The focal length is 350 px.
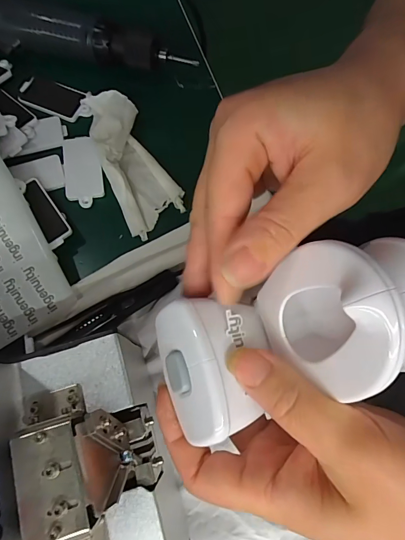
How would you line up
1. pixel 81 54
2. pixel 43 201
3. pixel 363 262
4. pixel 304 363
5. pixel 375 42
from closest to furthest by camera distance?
1. pixel 363 262
2. pixel 304 363
3. pixel 375 42
4. pixel 43 201
5. pixel 81 54

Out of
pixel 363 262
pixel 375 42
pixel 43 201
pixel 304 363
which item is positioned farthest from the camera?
pixel 43 201

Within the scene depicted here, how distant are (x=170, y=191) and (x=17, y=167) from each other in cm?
13.4

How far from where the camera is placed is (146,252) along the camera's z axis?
0.930 feet

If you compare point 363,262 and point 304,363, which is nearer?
point 363,262

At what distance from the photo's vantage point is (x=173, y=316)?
0.171m

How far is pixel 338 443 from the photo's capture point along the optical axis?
13.3 centimetres

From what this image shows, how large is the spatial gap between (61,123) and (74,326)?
19.1 centimetres

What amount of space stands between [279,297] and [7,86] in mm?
333

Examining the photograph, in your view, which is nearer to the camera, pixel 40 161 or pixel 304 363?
pixel 304 363

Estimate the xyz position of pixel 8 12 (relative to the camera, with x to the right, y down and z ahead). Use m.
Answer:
(-0.178, -0.236, 0.324)

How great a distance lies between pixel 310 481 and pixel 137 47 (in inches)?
13.76

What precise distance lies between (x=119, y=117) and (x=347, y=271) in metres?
0.250

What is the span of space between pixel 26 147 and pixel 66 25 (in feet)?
0.392

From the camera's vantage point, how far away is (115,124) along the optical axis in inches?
11.68

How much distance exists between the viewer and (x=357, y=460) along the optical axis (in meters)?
0.130

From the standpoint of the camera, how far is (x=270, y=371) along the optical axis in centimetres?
15.3

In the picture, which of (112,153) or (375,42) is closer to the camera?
(375,42)

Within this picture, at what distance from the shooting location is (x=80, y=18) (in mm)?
318

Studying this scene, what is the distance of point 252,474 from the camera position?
0.154 metres

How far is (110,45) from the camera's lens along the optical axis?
31.6cm

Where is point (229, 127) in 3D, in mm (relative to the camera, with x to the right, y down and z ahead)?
(11, -59, 145)

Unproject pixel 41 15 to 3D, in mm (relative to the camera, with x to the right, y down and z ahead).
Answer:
(-147, -232, 322)
